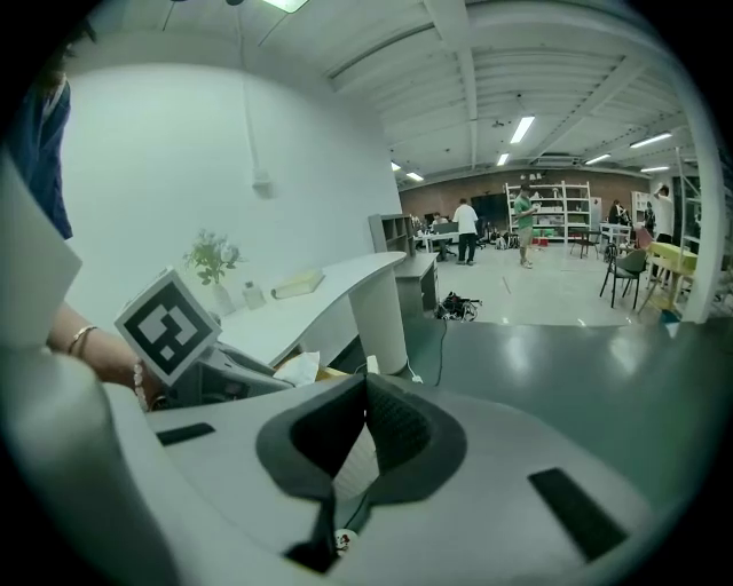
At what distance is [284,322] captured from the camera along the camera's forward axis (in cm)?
40.3

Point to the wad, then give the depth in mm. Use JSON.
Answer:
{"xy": [300, 366], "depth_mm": 211}

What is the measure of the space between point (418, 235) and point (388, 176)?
2309mm

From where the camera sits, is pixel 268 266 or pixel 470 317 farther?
pixel 470 317

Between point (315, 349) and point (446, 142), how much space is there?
14.798 ft

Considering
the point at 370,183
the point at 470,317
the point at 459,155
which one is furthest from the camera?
the point at 459,155

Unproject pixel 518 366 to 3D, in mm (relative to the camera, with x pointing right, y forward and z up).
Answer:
(954, 816, -483)

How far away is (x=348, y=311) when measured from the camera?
1.41 m

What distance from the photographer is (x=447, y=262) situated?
404.4 centimetres

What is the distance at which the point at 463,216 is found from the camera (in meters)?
3.26

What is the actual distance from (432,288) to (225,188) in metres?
2.17

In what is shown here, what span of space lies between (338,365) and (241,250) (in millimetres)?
1030

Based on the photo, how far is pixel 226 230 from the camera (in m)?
0.64

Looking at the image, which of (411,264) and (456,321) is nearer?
(456,321)

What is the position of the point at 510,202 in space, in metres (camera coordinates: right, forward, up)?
(4.528, 4.118, 2.754)

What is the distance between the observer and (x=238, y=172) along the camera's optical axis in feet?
2.11

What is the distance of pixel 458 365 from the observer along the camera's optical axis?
1.00m

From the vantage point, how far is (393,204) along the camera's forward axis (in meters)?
2.09
